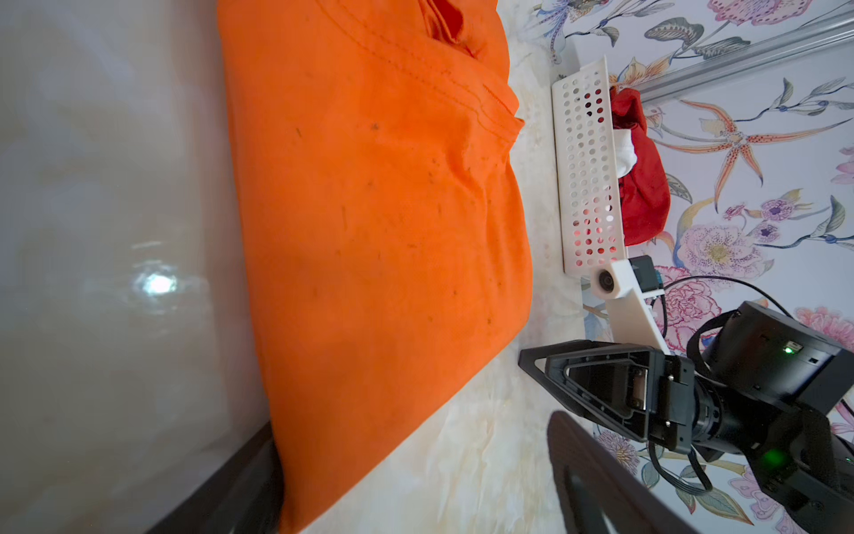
- how to center the jaws on the orange t-shirt located at (379, 222)? left or right, up or down, how much
I need it in cm.
= left: 1.6, up: 5.0
- How far is the orange t-shirt located at (379, 222) from where the picture was taken? I need it in cm. Number only.
= 11.0
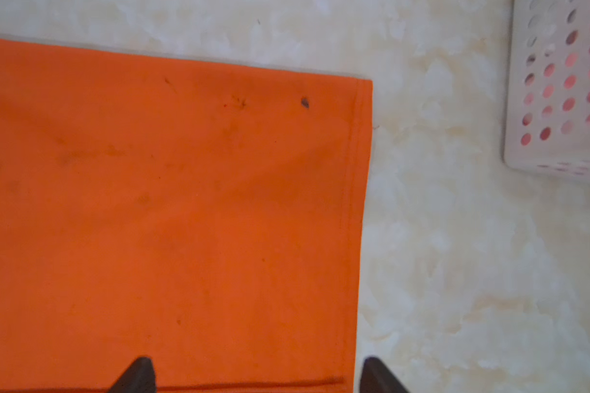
- how to center the jaws on the white slotted basket located at (560, 67)? left or right, up or down, how much
I need it in cm.
= right: 20.3, up: 6.3
- How far is the white slotted basket located at (560, 67) from where the picture was taken? I need it in cm. Number only.
= 22.1
